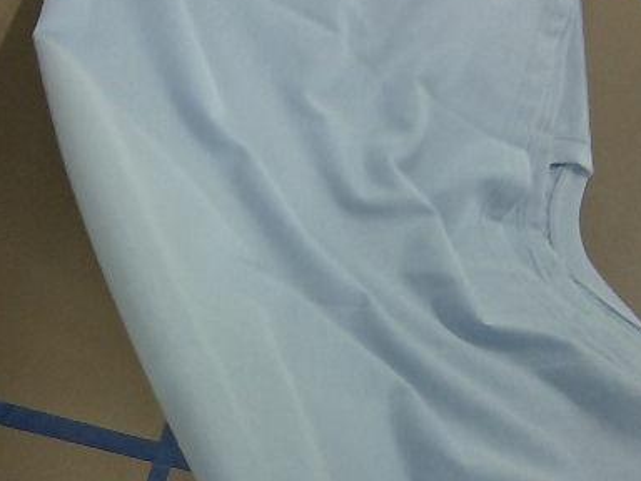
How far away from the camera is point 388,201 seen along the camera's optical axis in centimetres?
41.7

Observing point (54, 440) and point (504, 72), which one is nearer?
point (54, 440)

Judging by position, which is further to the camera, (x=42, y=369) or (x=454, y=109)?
(x=454, y=109)

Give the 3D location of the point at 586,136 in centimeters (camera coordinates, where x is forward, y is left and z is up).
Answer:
(52.5, -17.3, 6.8)

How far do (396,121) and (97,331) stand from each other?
201 millimetres

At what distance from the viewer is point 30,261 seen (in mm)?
328

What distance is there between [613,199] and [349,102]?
233 millimetres

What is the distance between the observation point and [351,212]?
0.406 meters

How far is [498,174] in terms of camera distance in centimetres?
47.2

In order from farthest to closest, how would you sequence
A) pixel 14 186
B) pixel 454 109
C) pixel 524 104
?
pixel 524 104 → pixel 454 109 → pixel 14 186

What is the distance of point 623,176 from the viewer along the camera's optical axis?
1.855 ft

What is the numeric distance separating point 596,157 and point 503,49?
0.112 meters

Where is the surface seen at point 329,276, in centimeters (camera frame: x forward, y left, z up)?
(38.3, -0.4, -1.8)

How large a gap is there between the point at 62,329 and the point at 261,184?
0.113 metres

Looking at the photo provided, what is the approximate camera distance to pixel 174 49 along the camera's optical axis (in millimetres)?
354

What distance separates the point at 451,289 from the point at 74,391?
20.5cm

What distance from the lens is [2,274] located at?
32.2 cm

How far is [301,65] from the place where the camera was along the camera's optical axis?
404 millimetres

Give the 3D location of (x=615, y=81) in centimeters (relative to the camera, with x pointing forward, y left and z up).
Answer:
(56.9, -20.6, 11.2)

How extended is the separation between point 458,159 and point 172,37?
184 mm

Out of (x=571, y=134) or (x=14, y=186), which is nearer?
(x=14, y=186)

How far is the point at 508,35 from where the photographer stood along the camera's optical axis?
49.6 centimetres

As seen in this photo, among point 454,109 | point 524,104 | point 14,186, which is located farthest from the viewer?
point 524,104
